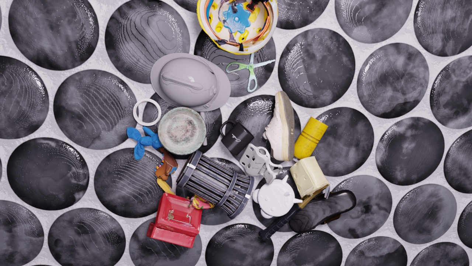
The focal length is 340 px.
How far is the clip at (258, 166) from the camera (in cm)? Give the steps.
Edges: (243, 153), (278, 173)
Real size across the line of sight ≈ 14.1 cm
Size in pixels = √((278 - 243)² + (173 - 153)²) = 40 px
Distance = focal length × real size / size in pixels = 340 × 14.1 / 40 = 119.8 cm
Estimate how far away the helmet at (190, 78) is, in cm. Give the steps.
Edges: (150, 72), (230, 91)
Real size across the line of sight ≈ 26.2 cm
Size in pixels = √((230 - 150)² + (91 - 72)²) = 82 px
Distance = focal length × real size / size in pixels = 340 × 26.2 / 82 = 108.6 cm
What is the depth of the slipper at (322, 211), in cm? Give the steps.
Edges: (289, 225), (353, 193)
Real size across the line of sight ≈ 27.0 cm
Size in pixels = √((353 - 289)² + (225 - 193)²) = 72 px
Distance = focal length × real size / size in pixels = 340 × 27.0 / 72 = 127.5 cm
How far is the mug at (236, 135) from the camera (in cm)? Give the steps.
Edges: (222, 124), (245, 147)
Real size across the line of sight ≈ 11.3 cm
Size in pixels = √((245 - 222)² + (147 - 124)²) = 33 px
Distance = focal length × real size / size in pixels = 340 × 11.3 / 33 = 116.4 cm
